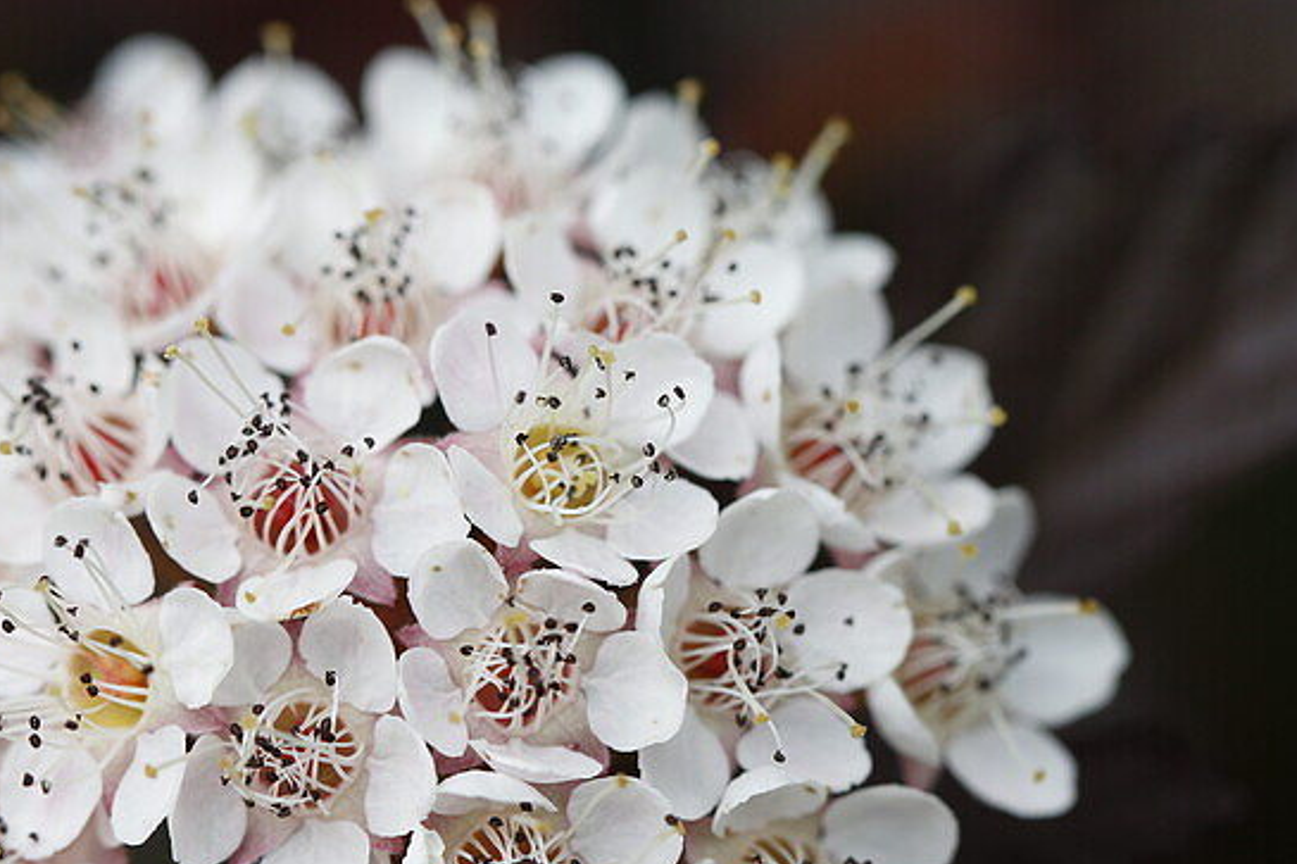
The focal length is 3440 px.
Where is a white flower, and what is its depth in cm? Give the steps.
Location: (77, 670)
Opposite edges: (3, 841), (143, 543)
Span in the image = sqrt((143 - 3)^2 + (841 - 543)^2) = 329 px
True span ≈ 1.0 cm
Distance = focal length * true span / span in the image = 3440 * 1.0 / 329 = 10.5 cm
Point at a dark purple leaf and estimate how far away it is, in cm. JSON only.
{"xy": [1188, 303], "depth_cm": 12.7}
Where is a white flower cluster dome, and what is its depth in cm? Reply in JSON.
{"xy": [398, 624], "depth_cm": 10.9}
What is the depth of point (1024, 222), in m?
0.129
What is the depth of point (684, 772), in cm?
10.7
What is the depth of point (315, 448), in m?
0.109
